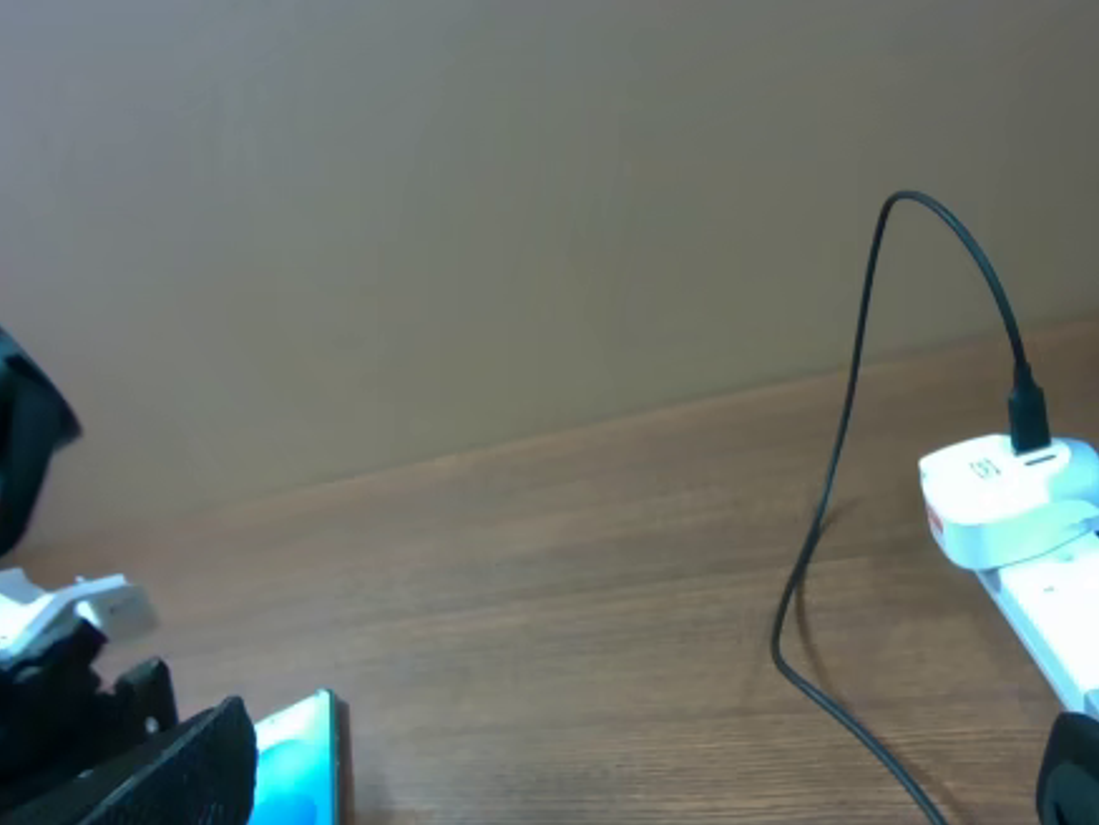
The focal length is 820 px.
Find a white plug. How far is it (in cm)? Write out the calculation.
Position in the image: (1012, 501)
Endpoints: (1002, 436), (1032, 556)
Apparent span = √((1032 − 1002)² + (556 − 436)²) = 124 px
Actual span ≈ 5.1 cm
Distance from the camera = focal length × actual span / apparent span = 820 × 5.1 / 124 = 33.7 cm
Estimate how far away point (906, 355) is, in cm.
59.2
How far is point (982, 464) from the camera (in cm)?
33.4
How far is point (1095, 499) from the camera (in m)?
0.316
